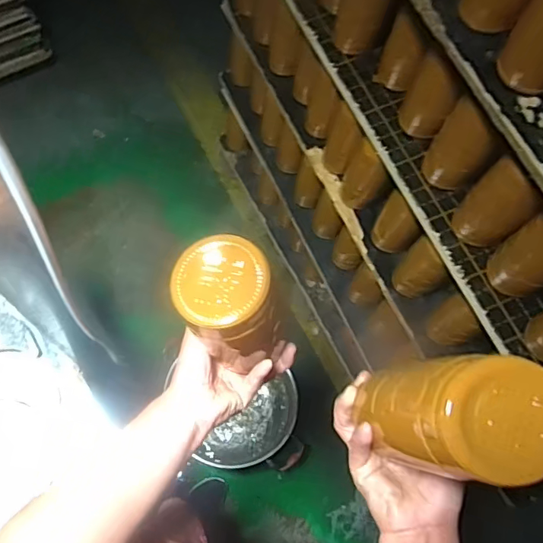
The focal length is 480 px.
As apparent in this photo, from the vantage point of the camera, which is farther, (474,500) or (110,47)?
(110,47)

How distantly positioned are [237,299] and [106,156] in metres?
1.415

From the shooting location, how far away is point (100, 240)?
146.6 centimetres

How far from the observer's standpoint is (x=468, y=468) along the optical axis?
291 mm

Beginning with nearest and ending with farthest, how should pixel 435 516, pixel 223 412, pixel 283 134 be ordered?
pixel 435 516
pixel 223 412
pixel 283 134

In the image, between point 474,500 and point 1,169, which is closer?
point 1,169

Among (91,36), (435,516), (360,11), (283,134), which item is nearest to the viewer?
(435,516)

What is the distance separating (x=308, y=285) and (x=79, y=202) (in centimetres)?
77.3

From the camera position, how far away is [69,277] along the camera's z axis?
1376 millimetres

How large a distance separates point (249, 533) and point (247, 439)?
0.899ft

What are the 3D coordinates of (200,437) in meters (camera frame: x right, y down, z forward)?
(-0.068, 0.158, 0.431)

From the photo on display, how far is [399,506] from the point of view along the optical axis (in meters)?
0.390

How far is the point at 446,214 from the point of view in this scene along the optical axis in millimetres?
816

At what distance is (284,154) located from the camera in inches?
49.53

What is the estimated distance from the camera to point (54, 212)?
1.459m

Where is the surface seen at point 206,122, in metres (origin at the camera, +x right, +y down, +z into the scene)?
(-0.228, -0.462, 1.626)

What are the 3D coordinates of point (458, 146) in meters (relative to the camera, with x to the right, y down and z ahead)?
(0.245, -0.162, 0.775)

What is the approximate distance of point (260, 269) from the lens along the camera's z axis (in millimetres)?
364

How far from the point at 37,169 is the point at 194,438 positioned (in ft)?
4.513

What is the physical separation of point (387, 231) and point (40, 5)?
1.303m

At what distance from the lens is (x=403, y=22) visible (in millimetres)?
816

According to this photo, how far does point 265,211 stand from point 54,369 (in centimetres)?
91.4

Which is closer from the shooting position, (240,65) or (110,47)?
(240,65)
